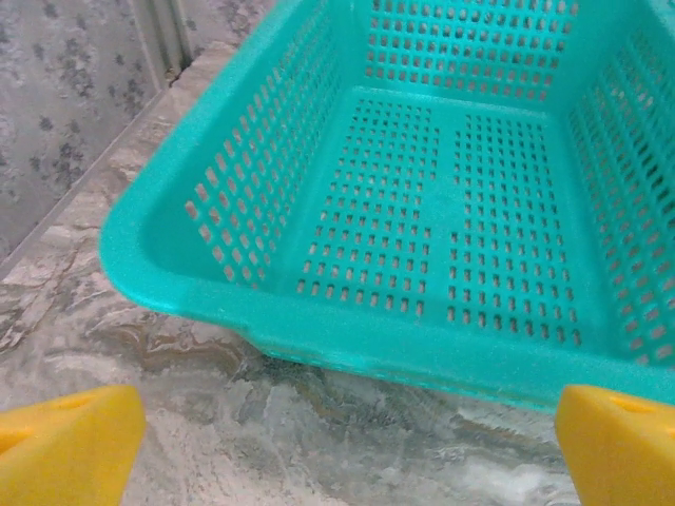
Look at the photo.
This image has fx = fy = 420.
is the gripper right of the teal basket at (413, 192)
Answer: no
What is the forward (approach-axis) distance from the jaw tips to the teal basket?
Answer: 22.6 cm
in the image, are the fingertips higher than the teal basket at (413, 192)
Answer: no
